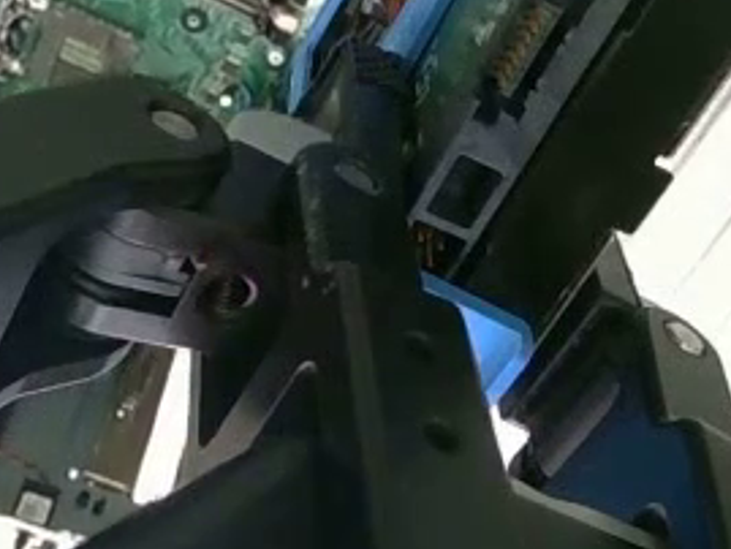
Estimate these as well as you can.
**Question:** Work out how much farther point x=558, y=417 lies from the camera than point x=650, y=496 does. I need it in m. Tell me briefly.
**Answer:** 0.026 m, approximately.

**Question:** Say the depth of point x=726, y=278. I need it in m. Answer in a sentence.
**Answer:** It's about 0.552 m away.

**Question:** Say which is more distant from the camera: point x=406, y=248 or point x=672, y=207. Answer in a sentence.
**Answer:** That would be point x=672, y=207.

